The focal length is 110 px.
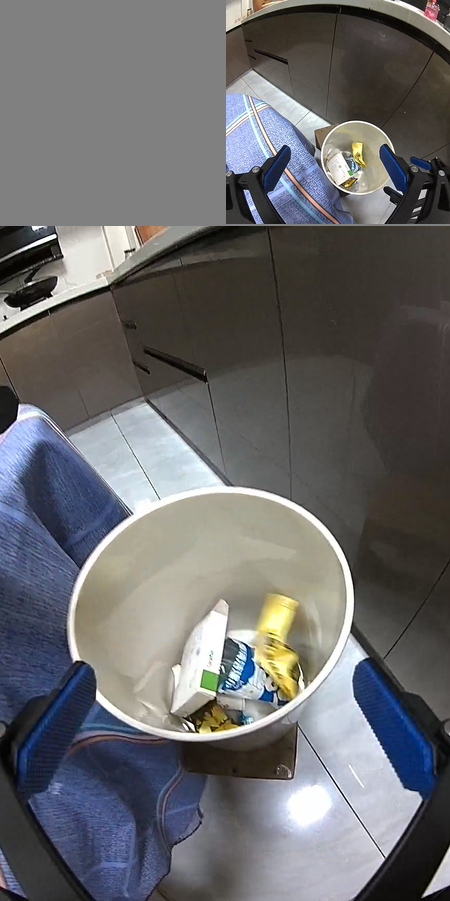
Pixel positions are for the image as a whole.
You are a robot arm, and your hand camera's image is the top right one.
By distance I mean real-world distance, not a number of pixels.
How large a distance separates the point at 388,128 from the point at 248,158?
554 mm

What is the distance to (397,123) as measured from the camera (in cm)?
45.7

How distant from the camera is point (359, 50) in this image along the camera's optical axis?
34.9cm

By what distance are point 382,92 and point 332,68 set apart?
0.786ft

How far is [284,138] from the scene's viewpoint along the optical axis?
0.15 metres

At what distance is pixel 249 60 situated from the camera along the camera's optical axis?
1.03 meters

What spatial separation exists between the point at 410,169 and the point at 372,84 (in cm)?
39.3

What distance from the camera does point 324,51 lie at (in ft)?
1.41

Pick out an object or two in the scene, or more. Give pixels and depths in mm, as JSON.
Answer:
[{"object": "floor", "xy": [270, 92], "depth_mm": 966}, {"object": "blue plaid cloth", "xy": [248, 132], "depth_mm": 146}]

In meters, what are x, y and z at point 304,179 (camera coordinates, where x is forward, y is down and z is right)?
(0.125, 0.089, -0.044)

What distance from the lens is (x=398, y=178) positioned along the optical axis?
0.07 meters

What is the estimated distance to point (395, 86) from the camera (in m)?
0.36

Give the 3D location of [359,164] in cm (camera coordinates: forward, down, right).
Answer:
(37.9, 19.7, 7.9)

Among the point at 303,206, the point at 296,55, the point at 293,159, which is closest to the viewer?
the point at 303,206

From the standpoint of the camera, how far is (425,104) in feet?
1.03

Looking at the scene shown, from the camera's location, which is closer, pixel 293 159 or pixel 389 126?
pixel 293 159

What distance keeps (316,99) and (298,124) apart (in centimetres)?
25.3

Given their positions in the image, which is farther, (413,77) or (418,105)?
(418,105)
